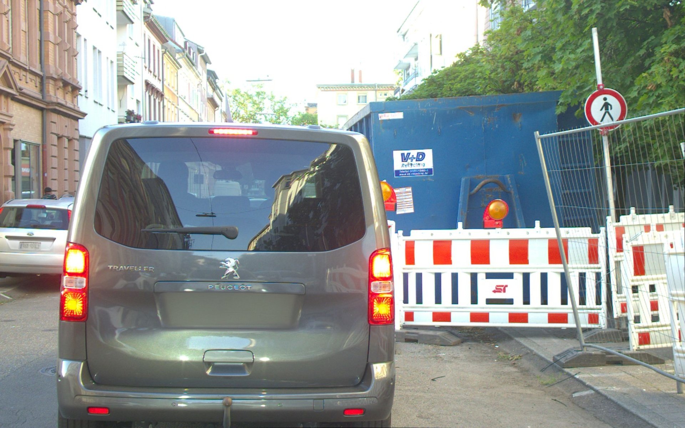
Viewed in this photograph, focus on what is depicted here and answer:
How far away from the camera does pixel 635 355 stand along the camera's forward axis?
33.7 feet

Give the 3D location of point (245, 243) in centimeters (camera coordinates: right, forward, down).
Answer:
(-49, 637, 17)

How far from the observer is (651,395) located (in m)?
8.76

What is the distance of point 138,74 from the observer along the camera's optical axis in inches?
2089

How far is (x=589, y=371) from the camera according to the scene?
10.1 metres

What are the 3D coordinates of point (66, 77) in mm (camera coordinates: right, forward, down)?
(-8040, 35882, -3848)

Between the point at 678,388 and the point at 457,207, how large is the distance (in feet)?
16.5

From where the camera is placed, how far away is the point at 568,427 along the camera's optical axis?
8.16m

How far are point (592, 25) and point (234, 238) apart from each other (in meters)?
8.20

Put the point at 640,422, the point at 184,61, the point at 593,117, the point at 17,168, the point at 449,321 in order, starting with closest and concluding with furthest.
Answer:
the point at 640,422 < the point at 449,321 < the point at 593,117 < the point at 17,168 < the point at 184,61

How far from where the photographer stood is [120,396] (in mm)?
6266

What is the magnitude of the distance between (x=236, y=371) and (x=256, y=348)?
159 millimetres

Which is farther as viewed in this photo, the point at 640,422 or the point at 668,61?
the point at 668,61

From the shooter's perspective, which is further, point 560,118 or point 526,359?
point 560,118

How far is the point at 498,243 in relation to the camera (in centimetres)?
1233

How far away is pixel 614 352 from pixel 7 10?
75.1ft

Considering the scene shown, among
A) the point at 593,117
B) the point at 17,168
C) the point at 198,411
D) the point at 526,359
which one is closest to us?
the point at 198,411

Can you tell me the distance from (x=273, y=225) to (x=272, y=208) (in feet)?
0.38

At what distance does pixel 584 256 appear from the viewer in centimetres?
1195

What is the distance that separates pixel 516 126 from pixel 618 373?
15.1ft

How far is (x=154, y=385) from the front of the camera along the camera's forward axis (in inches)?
247

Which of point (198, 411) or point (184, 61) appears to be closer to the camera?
point (198, 411)

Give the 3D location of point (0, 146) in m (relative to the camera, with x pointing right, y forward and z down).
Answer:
(-7.91, 28.49, -1.46)
